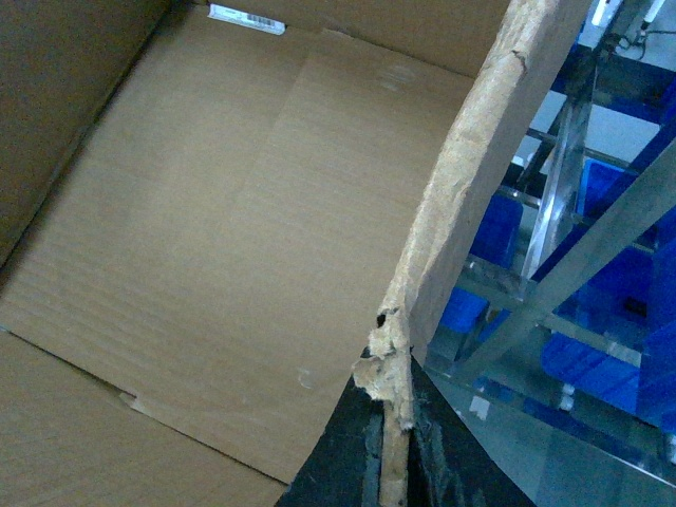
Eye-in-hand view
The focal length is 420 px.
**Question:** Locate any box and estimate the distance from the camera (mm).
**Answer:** (244, 211), 292 mm

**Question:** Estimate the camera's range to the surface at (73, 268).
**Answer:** It's about 291 mm away.

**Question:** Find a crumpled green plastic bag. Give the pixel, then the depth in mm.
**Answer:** I can't find the crumpled green plastic bag in this picture.

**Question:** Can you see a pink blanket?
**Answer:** No

